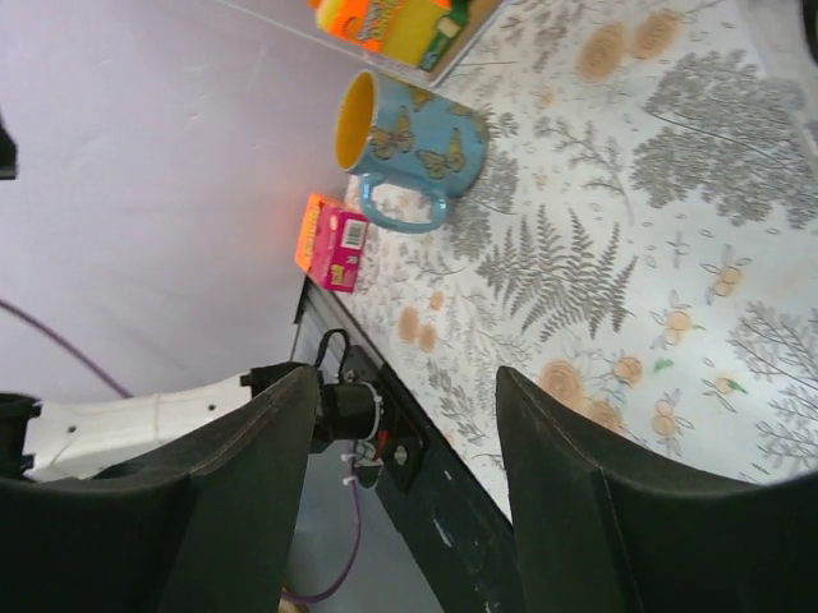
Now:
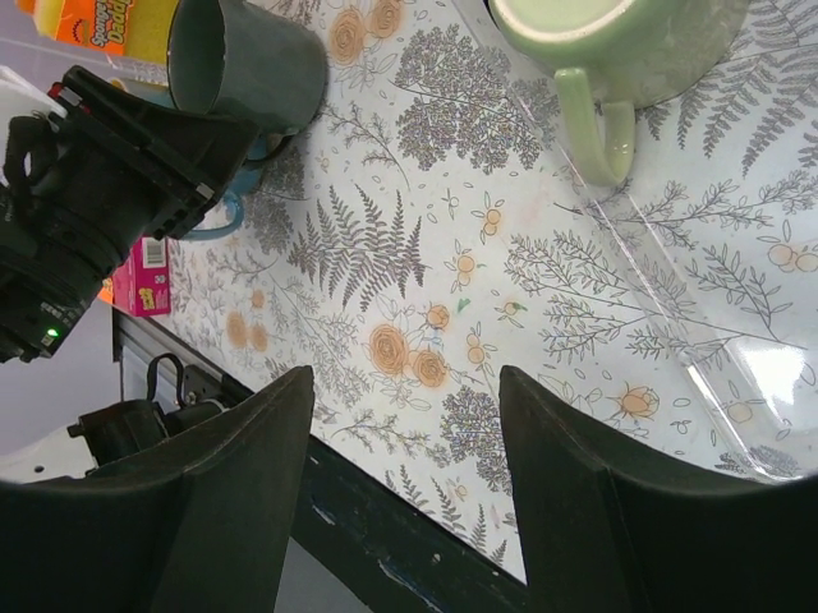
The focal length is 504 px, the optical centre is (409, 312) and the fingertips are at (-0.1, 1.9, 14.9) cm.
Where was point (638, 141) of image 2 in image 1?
out of view
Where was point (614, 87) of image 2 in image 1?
out of view
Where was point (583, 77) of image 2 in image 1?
out of view
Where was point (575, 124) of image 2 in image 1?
out of view
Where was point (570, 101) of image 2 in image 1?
out of view
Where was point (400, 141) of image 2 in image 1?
[634, 171]
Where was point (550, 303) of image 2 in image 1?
[782, 394]
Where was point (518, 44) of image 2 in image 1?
out of view
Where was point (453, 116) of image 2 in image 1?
[708, 153]
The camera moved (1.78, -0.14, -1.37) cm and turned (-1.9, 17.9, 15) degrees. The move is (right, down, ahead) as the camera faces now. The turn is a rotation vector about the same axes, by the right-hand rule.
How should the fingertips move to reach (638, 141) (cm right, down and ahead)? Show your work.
Same point in image 1: out of view, so can't triangulate
Depth ≈ 25.5 cm
Right of the camera ≈ 11.7 cm
Down from the camera ≈ -8.8 cm
From the fingertips = (right, down, depth) − fingertips = (11.7, -8.8, 25.5) − (-0.1, 1.9, 14.9) = (11.8, -10.7, 10.6) cm
Between the fingers? no
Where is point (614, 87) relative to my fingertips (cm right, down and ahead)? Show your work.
Same point in image 1: out of view, so can't triangulate
Depth ≈ 21.6 cm
Right of the camera ≈ 8.9 cm
Down from the camera ≈ -9.8 cm
From the fingertips = (right, down, depth) − fingertips = (8.9, -9.8, 21.6) − (-0.1, 1.9, 14.9) = (9.0, -11.7, 6.7) cm
Between the fingers? no
